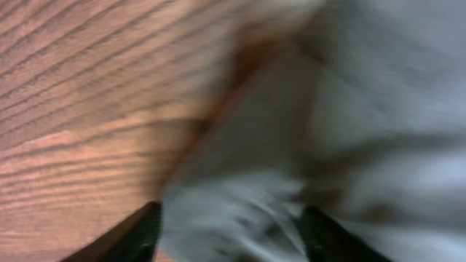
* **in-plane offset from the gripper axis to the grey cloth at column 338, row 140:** right 4.3cm, then up 2.7cm
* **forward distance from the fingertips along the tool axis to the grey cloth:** 1.2cm
